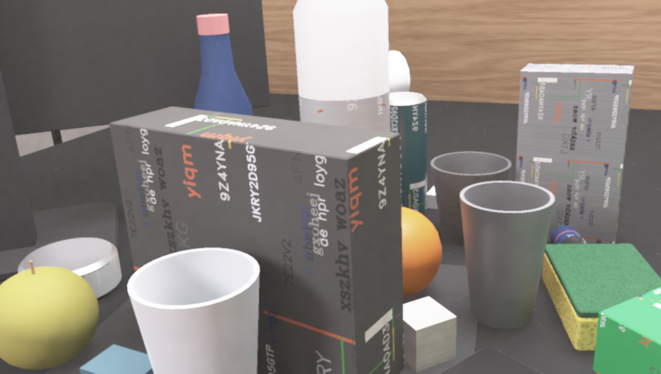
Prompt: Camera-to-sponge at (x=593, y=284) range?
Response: ~48.1 cm.

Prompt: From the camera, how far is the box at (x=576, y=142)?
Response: ~58.8 cm.

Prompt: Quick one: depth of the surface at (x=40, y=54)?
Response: ~63.5 cm.

